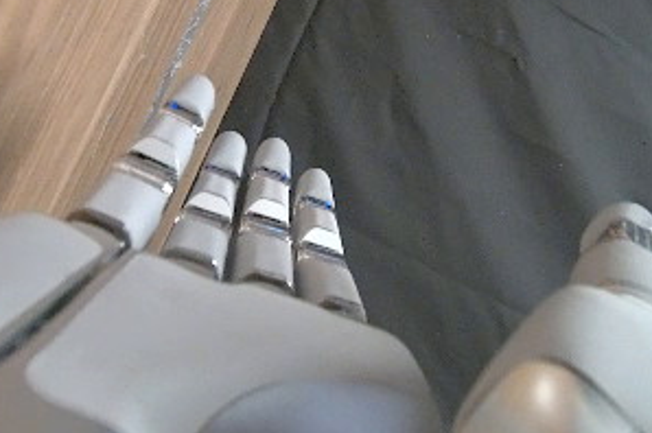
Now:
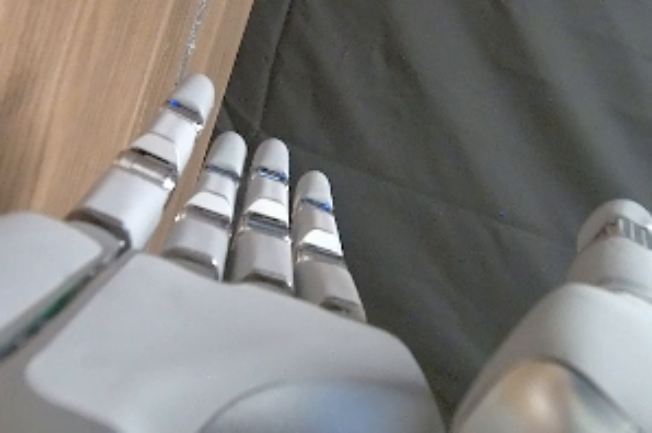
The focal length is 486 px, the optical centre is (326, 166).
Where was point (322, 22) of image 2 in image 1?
[330, 67]
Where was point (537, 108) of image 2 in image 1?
[550, 183]
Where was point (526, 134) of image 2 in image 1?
[537, 210]
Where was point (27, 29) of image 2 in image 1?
out of view
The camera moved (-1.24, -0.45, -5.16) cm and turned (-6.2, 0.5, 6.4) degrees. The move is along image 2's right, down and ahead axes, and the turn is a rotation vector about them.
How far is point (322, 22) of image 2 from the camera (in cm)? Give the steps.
Same point in image 1: (330, 67)
Lens distortion: small, but non-square pixels can throw off triangulation
Depth by eye ≈ 68.5 cm
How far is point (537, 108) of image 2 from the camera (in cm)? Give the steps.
Same point in image 1: (550, 183)
Lens distortion: small
With the camera's turn undone = (550, 183) rotated by (6.2, -0.5, -6.4) degrees = (544, 106)
Disparity in x = 544 − 537 = 7 px, too small to triangulate
Depth by eye ≈ 71.6 cm
